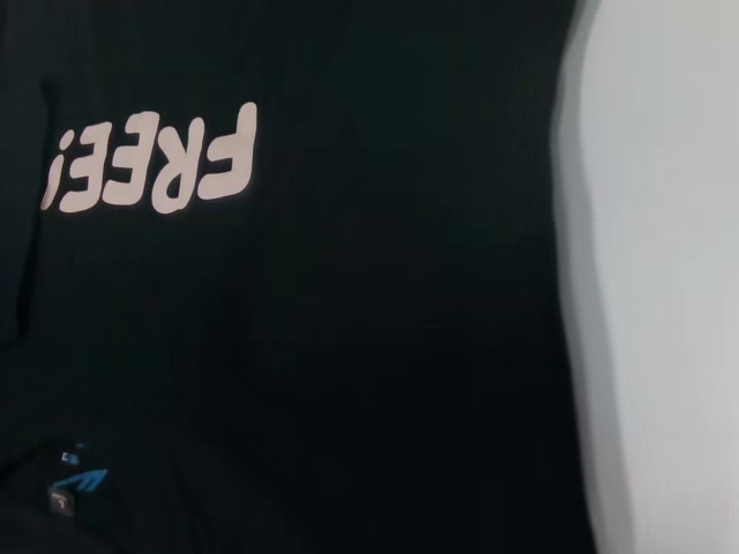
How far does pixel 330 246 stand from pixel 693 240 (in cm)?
13.7

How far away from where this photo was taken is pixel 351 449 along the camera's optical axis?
0.26 meters

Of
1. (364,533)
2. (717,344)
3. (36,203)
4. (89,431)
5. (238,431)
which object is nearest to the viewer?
(717,344)

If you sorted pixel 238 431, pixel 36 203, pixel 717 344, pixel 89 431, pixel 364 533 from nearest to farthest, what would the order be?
pixel 717 344 < pixel 364 533 < pixel 238 431 < pixel 89 431 < pixel 36 203

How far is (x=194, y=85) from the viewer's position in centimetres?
36.3

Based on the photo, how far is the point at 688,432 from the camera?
202 millimetres

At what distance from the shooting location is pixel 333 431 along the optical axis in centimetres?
26.6

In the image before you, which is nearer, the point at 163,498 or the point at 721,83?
the point at 721,83

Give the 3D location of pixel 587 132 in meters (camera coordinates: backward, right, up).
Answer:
(-0.241, 0.072, 0.051)

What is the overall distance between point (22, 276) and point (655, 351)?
0.35 m

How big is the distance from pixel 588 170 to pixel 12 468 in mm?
318

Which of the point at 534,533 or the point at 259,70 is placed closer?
the point at 534,533

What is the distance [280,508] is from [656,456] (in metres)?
0.14

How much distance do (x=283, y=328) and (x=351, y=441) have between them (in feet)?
0.19

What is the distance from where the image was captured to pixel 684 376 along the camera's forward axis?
0.677 feet

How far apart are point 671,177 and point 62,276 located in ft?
1.02

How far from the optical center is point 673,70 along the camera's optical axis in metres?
0.23

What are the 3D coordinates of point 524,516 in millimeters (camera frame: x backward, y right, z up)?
(-222, 47, -75)

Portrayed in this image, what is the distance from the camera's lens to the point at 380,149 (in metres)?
0.29

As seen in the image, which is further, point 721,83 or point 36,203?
point 36,203

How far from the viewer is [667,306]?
0.700ft

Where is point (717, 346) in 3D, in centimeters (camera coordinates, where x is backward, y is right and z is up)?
(-20.4, 9.8, -1.9)

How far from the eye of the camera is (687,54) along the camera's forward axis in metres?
0.23
